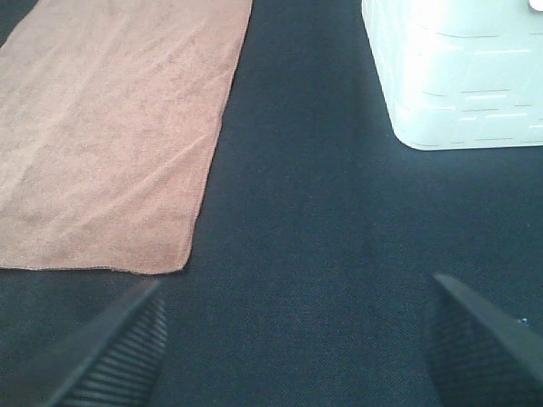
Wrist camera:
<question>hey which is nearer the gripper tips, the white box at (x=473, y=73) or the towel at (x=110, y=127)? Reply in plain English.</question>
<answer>For the white box at (x=473, y=73) versus the towel at (x=110, y=127), the item nearer the tool tip is the white box.</answer>
